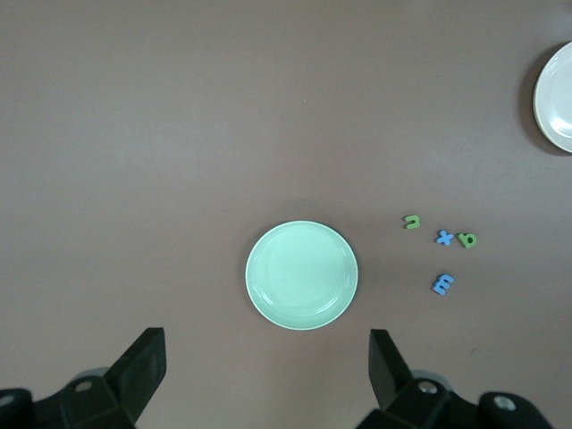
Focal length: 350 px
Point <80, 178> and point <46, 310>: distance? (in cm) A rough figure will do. Best guess: 26 centimeters.
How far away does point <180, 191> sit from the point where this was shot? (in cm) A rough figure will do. Looks like 62 centimeters.
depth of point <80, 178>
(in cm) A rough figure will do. Looks like 61 centimeters.
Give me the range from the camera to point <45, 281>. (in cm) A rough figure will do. About 63 centimeters.
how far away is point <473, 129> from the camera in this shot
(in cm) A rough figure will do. That's 61 centimeters.
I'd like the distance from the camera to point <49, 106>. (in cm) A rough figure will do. 60 centimeters, roughly.
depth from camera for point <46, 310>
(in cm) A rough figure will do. 64 centimeters.
